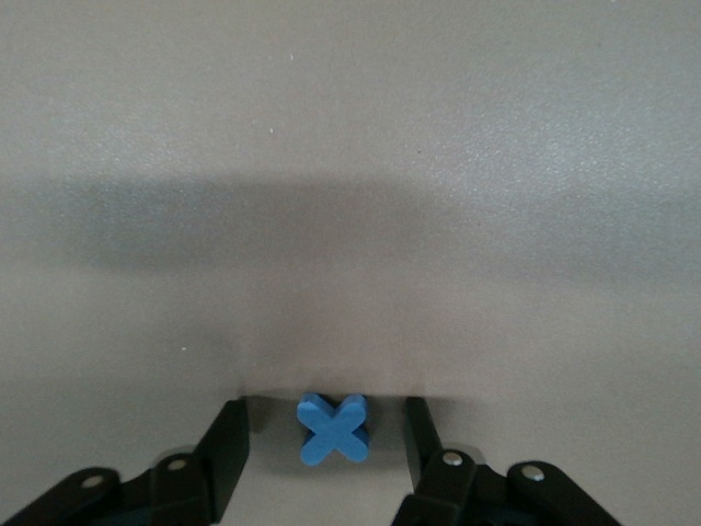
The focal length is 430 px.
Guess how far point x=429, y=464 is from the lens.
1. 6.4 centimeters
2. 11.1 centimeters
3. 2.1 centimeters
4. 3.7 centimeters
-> 2
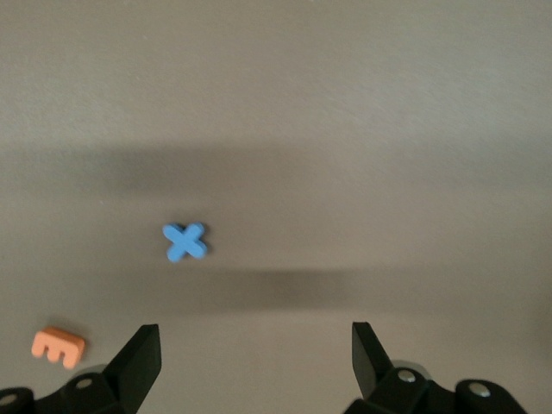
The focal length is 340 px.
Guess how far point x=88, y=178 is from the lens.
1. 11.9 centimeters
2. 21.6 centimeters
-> 2
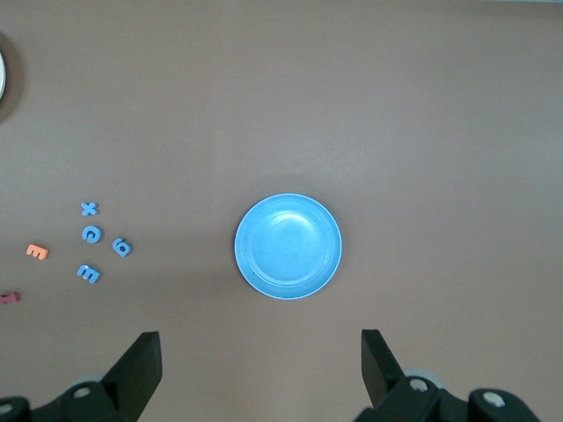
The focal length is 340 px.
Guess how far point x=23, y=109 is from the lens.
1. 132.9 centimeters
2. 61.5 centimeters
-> 2
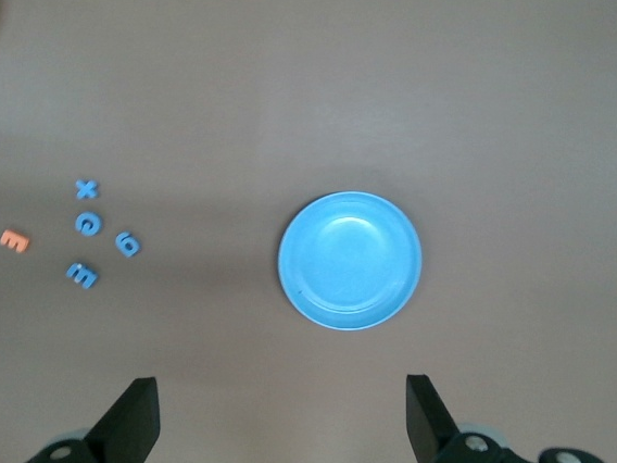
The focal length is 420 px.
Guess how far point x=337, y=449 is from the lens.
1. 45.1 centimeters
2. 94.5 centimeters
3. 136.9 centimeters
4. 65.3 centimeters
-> 4
